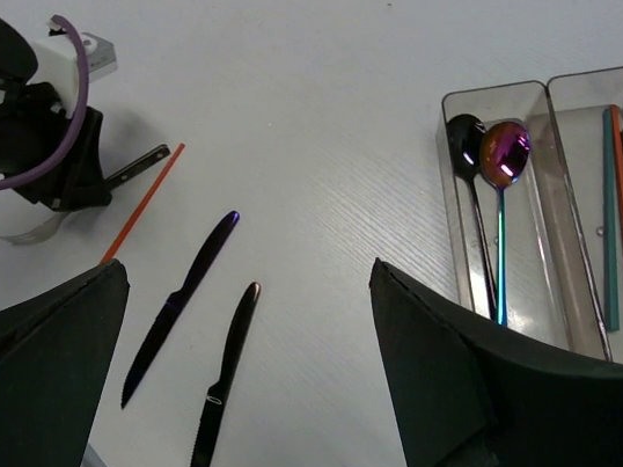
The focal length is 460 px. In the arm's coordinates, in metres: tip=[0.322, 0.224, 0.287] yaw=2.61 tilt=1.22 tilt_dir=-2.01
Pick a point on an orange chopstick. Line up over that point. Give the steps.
Orange chopstick: at (170, 161)
Where the gripper would land: (337, 335)
Error right in the picture ≈ -0.170 m
Error up in the picture ≈ 0.182 m
Picture right, in the arm's axes = (cos(yaw), sin(yaw)) = (cos(2.61), sin(2.61)) = (-0.862, 0.507)
Picture up, in the arm's axes = (-sin(yaw), cos(yaw)) = (-0.507, -0.862)
Move = error right × picture right + error up × picture up = -0.170 × (-0.862, 0.507) + 0.182 × (-0.507, -0.862) = (0.054, -0.243) m
New position = tip + move = (0.322, 0.224) + (0.054, -0.243) = (0.376, -0.019) m
Length of the move = √(0.054² + (-0.243)²) = 0.249 m
Lined up before moving (within 0.02 m)? 0.249 ≥ 0.02, so no
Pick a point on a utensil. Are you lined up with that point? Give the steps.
Utensil: at (505, 146)
Where the gripper would land: (337, 335)
Error right in the picture ≈ 0.151 m
Error up in the picture ≈ 0.150 m
Picture right, in the arm's axes = (cos(yaw), sin(yaw)) = (cos(2.61), sin(2.61)) = (-0.862, 0.507)
Picture up, in the arm's axes = (-sin(yaw), cos(yaw)) = (-0.507, -0.862)
Move = error right × picture right + error up × picture up = 0.151 × (-0.862, 0.507) + 0.150 × (-0.507, -0.862) = (-0.206, -0.053) m
New position = tip + move = (0.322, 0.224) + (-0.206, -0.053) = (0.116, 0.171) m
Length of the move = √((-0.206)² + (-0.053)²) = 0.213 m
Lined up (within 0.02 m)? 0.213 ≥ 0.02, so no
